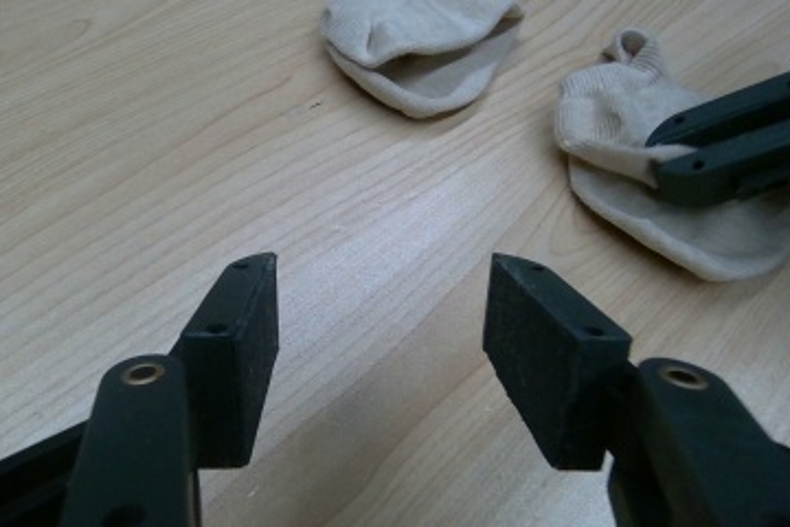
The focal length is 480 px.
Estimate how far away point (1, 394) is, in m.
0.131
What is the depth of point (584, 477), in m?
0.124
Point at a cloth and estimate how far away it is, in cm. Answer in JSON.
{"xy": [420, 49], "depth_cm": 18.0}
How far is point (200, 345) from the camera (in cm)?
7.2
